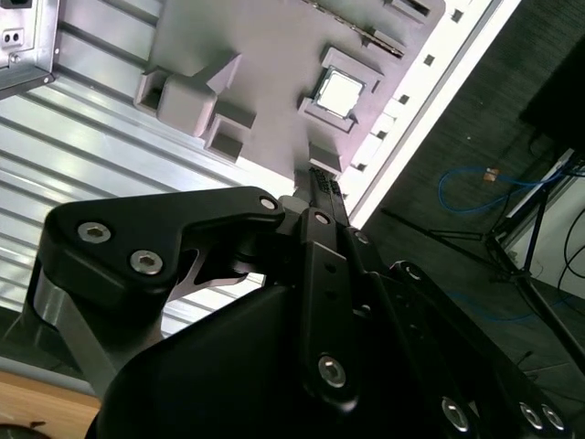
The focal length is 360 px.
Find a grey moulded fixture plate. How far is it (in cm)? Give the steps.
Position in the image: (289, 46)
Edge pixels: (139, 89), (395, 89)
Size in the image = 395 - 139 = 256 px
Real size ≈ 23.0 cm
Distance = focal length · real size / size in the image = 360 · 23.0 / 256 = 32.3 cm
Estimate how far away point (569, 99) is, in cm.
105.4
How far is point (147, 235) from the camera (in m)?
0.081
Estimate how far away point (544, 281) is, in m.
1.387
